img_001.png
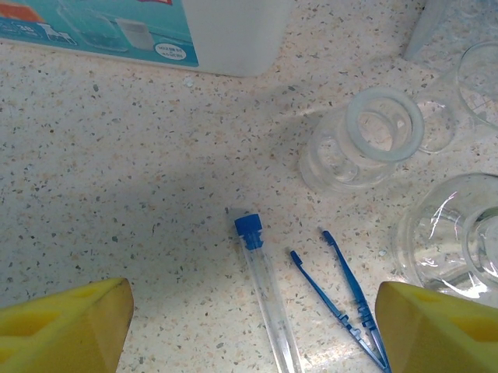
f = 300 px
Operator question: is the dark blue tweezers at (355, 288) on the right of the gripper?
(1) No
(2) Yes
2
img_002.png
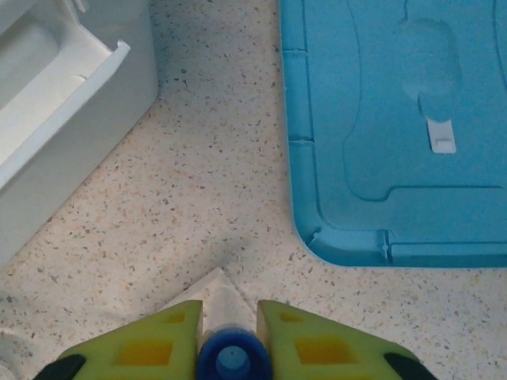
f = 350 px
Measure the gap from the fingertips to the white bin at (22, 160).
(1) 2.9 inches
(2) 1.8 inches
1
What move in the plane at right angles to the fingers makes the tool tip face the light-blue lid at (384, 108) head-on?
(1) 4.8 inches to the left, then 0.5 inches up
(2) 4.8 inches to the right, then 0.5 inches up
2
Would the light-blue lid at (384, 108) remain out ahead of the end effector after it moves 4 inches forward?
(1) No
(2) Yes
2
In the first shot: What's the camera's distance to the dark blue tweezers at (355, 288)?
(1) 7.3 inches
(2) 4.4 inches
1
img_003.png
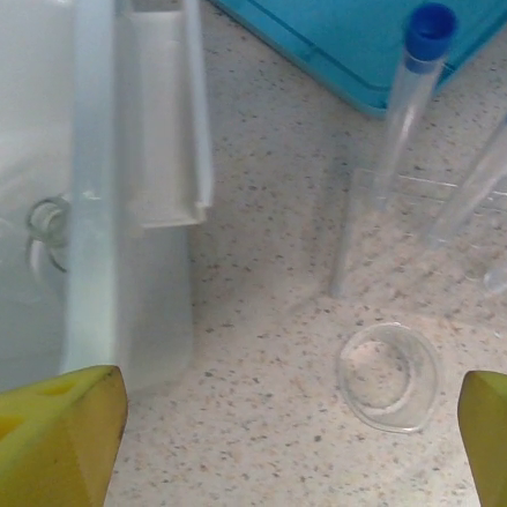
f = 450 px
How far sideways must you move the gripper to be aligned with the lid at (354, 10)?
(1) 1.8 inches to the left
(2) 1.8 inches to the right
2
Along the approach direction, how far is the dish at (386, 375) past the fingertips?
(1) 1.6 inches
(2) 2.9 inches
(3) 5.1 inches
3
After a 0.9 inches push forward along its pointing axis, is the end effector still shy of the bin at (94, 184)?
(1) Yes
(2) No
1
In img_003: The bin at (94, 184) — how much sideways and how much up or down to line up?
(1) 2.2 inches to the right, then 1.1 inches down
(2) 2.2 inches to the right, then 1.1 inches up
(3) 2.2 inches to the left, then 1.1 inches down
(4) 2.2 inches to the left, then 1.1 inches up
4
